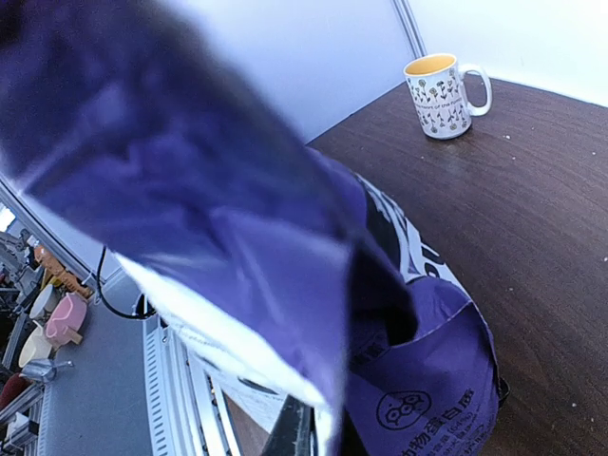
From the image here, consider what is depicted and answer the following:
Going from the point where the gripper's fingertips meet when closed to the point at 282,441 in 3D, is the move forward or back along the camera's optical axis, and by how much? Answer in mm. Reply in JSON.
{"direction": "back", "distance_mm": 30}

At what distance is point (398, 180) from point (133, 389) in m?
0.51

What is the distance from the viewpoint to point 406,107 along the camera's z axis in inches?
23.96

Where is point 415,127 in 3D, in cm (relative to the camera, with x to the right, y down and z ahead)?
(19.2, -17.6, 54.2)

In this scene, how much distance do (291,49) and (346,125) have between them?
210 mm

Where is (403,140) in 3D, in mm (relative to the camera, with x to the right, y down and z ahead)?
(164, -149, 531)

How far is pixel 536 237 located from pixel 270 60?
597 mm

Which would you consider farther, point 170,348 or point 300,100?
point 300,100

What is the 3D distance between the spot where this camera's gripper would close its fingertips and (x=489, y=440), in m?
0.21

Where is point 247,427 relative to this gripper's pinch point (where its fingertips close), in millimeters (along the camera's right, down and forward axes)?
(-67, 160, 202)

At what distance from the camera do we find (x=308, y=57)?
654 mm

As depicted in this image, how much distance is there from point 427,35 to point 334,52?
248mm

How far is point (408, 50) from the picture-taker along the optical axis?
0.73 metres

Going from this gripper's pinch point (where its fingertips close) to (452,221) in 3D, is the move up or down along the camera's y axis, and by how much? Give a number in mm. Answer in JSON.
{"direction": "up", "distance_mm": 59}

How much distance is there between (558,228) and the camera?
28.1 cm

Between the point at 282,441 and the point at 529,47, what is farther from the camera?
the point at 529,47

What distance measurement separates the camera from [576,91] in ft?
1.32

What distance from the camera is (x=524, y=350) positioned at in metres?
0.22

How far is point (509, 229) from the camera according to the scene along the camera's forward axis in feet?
1.03

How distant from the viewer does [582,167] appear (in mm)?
309

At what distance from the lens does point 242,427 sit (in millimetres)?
295

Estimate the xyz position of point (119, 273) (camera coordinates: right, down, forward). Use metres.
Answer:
(-0.458, 0.114, 0.683)

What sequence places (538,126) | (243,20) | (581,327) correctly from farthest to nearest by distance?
1. (243,20)
2. (538,126)
3. (581,327)

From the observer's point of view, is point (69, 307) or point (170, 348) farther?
point (69, 307)

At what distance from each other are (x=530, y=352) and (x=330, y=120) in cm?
65.1

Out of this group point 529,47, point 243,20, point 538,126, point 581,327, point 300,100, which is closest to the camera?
point 581,327

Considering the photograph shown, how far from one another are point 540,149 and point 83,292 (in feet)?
3.28
